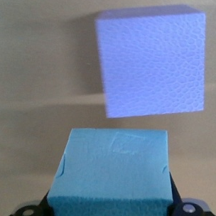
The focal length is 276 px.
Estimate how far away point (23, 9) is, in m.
0.20
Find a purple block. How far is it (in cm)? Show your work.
Location: (151, 61)
Opposite edges: (100, 64), (203, 56)
Apparent size = √((203 − 100)² + (64 − 56)²) = 103 px
Actual size ≈ 5.8 cm
Distance from the camera = focal length × actual size ÷ apparent size = 276 × 5.8 ÷ 103 = 15.5 cm
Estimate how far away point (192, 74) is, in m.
0.16
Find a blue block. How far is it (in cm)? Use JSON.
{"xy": [113, 188], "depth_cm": 12.6}
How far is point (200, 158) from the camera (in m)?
0.25
